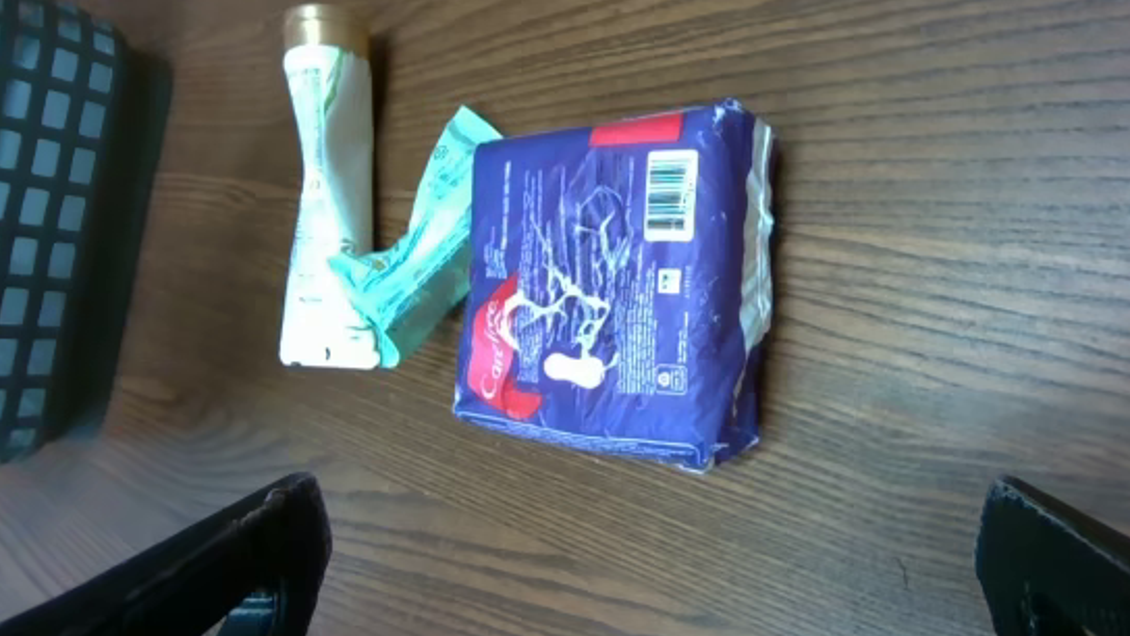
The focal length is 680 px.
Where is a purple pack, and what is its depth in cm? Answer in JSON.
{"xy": [620, 306], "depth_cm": 24.5}
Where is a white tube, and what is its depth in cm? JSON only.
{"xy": [329, 339], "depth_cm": 35.9}
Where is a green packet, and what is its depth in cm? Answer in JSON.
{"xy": [401, 281], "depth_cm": 33.0}
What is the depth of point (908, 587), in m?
0.24
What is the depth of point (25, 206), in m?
0.48
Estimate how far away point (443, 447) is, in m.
0.36
